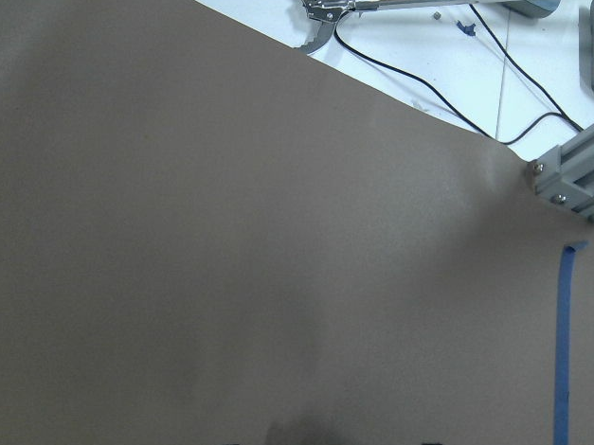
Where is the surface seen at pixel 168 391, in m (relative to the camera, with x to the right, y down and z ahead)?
(-0.058, 0.076, 0.197)

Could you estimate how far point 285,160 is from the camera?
0.27 metres

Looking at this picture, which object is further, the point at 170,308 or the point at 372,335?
the point at 372,335

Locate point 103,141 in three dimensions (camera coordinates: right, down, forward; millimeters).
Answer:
(-104, -44, 239)

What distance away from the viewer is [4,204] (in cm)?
21.0

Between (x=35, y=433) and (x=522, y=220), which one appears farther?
(x=522, y=220)

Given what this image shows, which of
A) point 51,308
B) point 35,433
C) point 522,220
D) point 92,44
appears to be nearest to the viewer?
point 35,433

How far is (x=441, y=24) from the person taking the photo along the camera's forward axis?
54.8cm

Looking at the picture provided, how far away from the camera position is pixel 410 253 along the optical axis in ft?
0.87

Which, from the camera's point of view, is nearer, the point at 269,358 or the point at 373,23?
the point at 269,358

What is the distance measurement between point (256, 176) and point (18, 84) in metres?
0.14

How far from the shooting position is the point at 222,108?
0.27 meters

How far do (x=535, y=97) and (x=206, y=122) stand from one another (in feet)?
1.50

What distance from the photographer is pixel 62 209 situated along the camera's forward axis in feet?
0.71

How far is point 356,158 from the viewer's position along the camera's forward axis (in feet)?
0.93

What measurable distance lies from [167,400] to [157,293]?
0.05 metres

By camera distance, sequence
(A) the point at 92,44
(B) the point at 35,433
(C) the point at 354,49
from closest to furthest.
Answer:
(B) the point at 35,433
(A) the point at 92,44
(C) the point at 354,49

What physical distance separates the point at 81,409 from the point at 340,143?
20.3cm

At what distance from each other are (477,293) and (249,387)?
149 mm

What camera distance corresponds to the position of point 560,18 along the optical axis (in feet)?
2.11

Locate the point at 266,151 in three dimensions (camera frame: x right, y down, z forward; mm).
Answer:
(-18, -43, 267)

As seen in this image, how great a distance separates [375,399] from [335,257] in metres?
0.08

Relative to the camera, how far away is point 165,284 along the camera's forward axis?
0.711 ft
